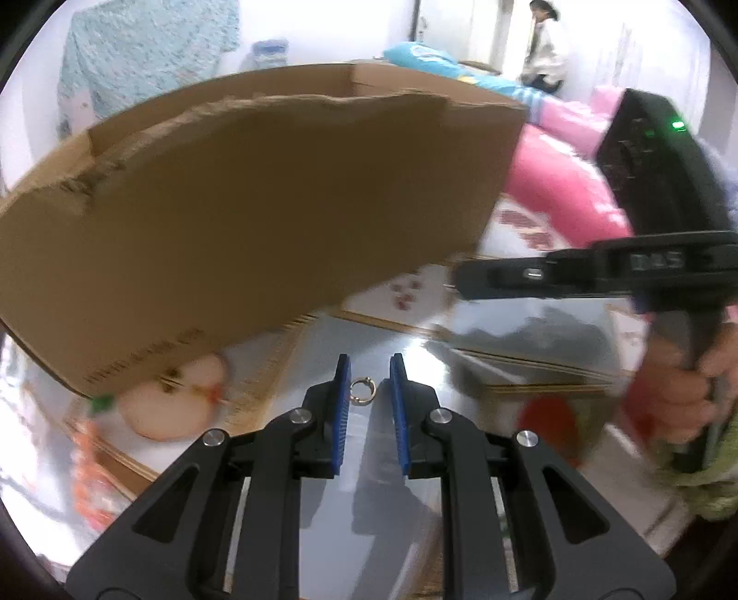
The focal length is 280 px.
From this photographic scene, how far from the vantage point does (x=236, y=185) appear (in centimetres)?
7.9

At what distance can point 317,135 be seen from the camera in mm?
82

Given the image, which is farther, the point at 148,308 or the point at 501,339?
the point at 501,339

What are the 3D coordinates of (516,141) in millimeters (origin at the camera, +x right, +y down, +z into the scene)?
(92, -96, 143)

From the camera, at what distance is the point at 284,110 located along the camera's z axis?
2.74 inches

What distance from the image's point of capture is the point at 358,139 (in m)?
0.092

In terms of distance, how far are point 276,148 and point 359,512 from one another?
0.136 m

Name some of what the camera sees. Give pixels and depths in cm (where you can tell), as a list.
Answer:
- person (544, 50)
- torn cardboard box (276, 207): 9.5 cm
- glossy fruit-print tablecloth (461, 369): 13.7 cm
- small gold ring (362, 392)

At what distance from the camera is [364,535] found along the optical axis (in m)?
0.082

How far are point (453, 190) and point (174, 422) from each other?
0.188 metres

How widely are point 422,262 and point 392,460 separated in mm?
120

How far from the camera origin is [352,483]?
9.7cm

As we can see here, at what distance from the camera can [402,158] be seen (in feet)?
0.358

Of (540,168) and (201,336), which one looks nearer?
(201,336)

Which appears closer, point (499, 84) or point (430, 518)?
point (430, 518)

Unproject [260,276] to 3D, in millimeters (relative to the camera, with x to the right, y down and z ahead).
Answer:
(-47, -8, 114)

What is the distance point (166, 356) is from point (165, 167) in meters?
0.092

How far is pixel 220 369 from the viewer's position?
0.124 m
